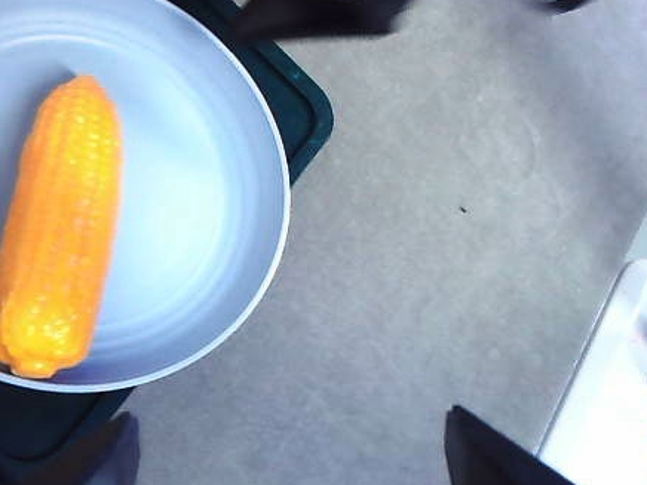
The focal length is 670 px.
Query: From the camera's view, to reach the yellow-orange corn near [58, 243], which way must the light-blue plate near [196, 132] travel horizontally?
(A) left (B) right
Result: (A)
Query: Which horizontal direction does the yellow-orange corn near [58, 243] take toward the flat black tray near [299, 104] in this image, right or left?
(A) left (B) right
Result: (B)
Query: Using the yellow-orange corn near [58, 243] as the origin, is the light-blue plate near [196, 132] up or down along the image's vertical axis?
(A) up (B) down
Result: (A)
